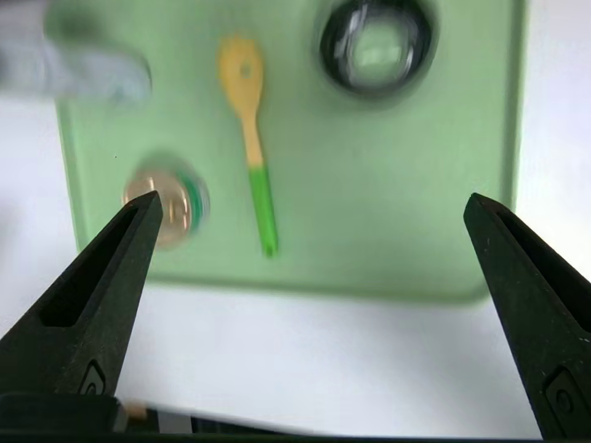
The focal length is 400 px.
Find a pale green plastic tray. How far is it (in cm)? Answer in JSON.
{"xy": [379, 167], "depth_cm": 30.0}
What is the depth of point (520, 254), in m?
0.091
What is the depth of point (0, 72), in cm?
22.6
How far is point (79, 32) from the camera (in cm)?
35.6
